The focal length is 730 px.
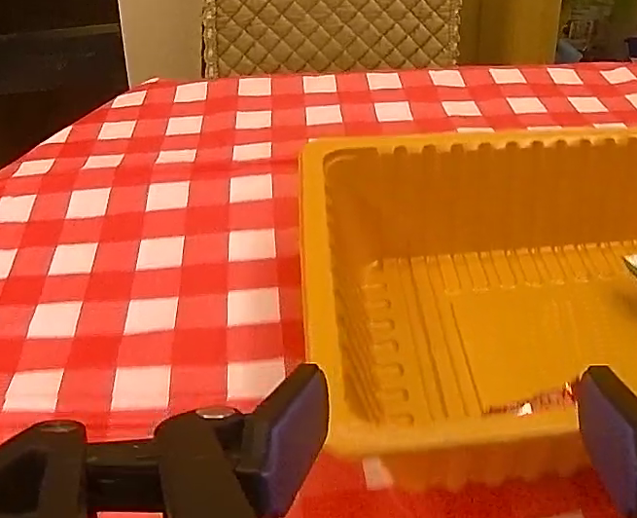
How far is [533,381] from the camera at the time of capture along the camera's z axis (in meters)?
0.326

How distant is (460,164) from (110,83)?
236.4cm

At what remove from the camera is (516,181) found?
1.272 feet

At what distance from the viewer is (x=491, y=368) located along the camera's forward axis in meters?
0.335

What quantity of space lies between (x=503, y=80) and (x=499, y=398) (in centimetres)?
35.6

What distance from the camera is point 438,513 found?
27.2 centimetres

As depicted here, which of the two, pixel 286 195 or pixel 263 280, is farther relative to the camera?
pixel 286 195

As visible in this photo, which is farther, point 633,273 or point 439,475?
point 633,273

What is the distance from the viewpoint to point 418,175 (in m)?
0.387

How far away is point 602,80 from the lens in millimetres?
596

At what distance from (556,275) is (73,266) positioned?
0.911 feet

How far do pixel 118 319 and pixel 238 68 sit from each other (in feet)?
2.810

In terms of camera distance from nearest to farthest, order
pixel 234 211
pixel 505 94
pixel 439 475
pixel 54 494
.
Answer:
pixel 54 494, pixel 439 475, pixel 234 211, pixel 505 94

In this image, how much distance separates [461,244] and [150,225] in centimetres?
18.9

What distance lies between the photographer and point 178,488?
8.6cm

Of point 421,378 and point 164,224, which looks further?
point 164,224

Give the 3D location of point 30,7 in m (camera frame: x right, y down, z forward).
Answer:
(-1.298, -1.049, 2.867)

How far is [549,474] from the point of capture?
276mm

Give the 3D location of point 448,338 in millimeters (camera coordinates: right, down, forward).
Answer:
(63, 39, 353)

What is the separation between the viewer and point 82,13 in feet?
9.425

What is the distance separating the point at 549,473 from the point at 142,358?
197mm

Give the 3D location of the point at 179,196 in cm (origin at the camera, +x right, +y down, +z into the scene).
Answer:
(-9.1, -3.9, 46.4)

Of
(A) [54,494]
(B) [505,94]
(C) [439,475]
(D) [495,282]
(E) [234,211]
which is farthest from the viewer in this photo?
(B) [505,94]
